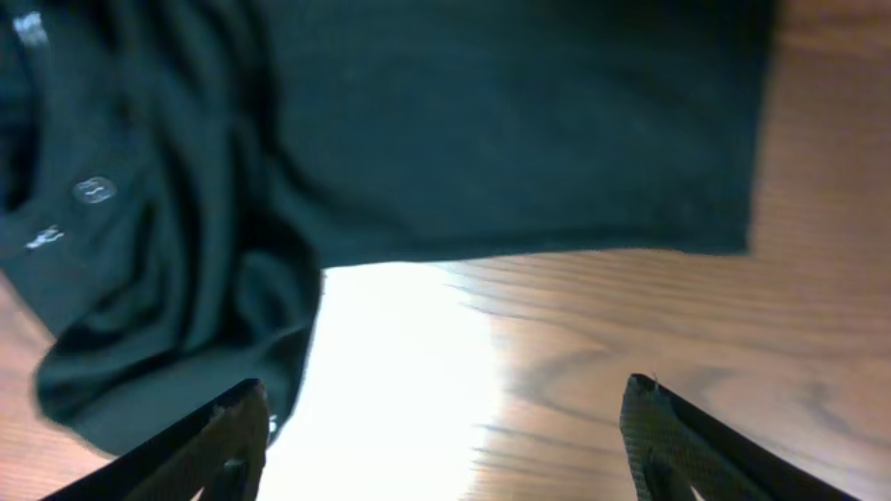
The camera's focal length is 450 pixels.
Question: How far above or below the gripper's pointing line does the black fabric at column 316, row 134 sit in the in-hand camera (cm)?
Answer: 2.7 up

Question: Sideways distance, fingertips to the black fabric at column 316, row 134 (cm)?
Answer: 6.8 left

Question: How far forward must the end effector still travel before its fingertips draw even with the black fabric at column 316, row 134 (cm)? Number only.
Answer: 17.3

